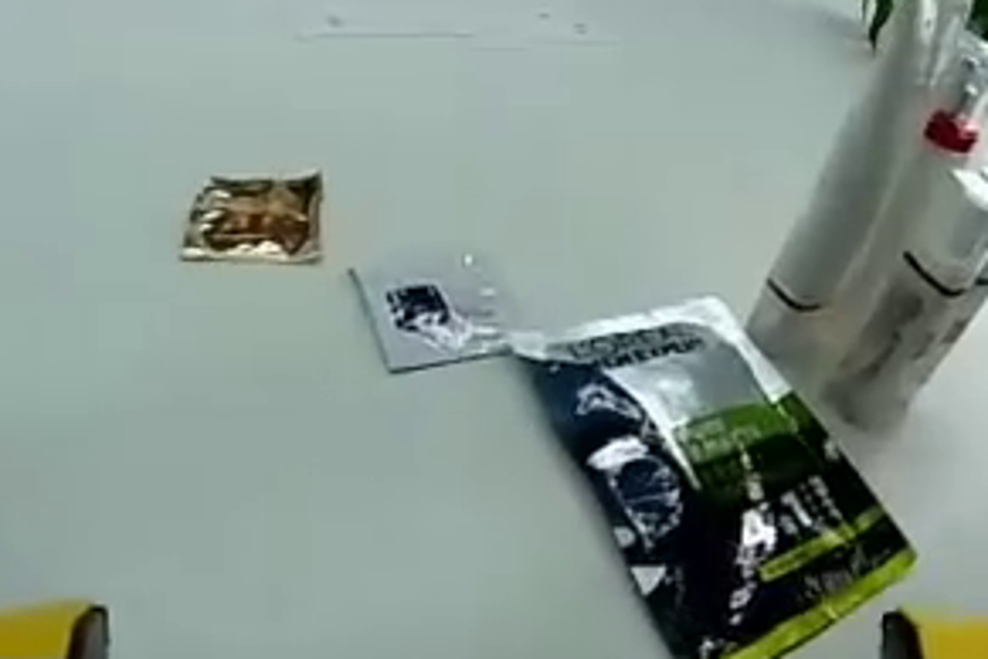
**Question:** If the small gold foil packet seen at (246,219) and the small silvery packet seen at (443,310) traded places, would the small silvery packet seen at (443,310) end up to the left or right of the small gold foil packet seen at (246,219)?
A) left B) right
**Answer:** A) left

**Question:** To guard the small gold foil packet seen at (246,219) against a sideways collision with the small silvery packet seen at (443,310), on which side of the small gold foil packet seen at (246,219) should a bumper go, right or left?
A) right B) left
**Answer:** A) right

